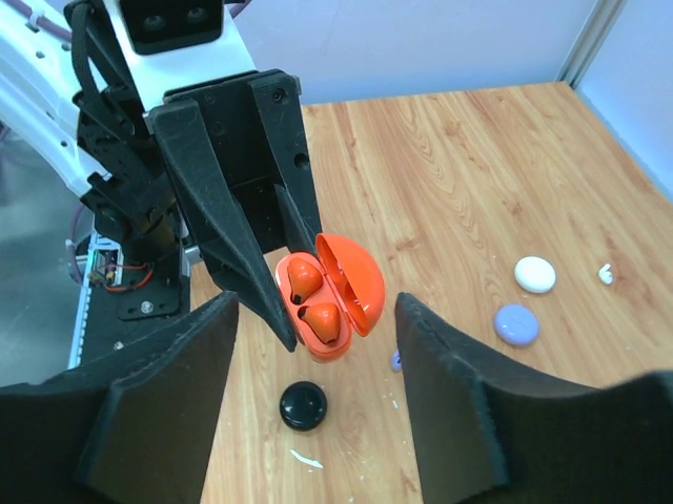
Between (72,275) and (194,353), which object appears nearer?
(194,353)

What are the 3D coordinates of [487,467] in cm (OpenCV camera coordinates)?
(2.5, 3.5, 6.5)

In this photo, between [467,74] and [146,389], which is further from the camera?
[467,74]

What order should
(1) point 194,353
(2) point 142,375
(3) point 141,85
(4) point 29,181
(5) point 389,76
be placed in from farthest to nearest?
1. (5) point 389,76
2. (4) point 29,181
3. (3) point 141,85
4. (1) point 194,353
5. (2) point 142,375

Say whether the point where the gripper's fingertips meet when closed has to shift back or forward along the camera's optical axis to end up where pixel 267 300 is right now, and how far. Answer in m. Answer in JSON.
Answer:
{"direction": "forward", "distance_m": 0.038}

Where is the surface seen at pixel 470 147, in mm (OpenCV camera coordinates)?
(226, -168, 671)

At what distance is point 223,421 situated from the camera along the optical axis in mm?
418

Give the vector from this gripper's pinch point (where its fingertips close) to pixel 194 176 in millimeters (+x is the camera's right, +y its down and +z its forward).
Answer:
(-57, -53, 37)

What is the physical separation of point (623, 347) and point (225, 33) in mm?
533

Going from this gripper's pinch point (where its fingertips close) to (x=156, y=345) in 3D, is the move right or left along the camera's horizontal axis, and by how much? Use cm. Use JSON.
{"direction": "left", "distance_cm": 3.5}

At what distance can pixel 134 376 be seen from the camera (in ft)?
0.25

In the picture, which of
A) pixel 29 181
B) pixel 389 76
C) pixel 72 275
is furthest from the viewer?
pixel 389 76

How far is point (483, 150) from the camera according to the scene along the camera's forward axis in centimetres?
66.7

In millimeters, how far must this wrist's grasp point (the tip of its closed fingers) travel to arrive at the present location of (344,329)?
24

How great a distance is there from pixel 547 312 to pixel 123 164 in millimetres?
489

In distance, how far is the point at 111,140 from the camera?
0.31 m

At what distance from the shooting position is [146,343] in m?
0.10

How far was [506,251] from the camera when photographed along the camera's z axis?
55.3 centimetres

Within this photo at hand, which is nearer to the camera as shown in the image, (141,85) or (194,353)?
(194,353)

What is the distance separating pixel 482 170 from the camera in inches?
25.23

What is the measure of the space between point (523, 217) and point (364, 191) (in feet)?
0.76

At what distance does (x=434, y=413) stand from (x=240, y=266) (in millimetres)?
129

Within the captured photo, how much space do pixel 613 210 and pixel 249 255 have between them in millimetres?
618

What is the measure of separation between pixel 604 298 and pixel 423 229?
0.24 metres

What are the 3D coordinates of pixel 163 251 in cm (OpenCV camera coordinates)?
(-20.8, 0.3, 49.9)

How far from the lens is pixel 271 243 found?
0.806ft

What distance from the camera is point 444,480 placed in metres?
0.09
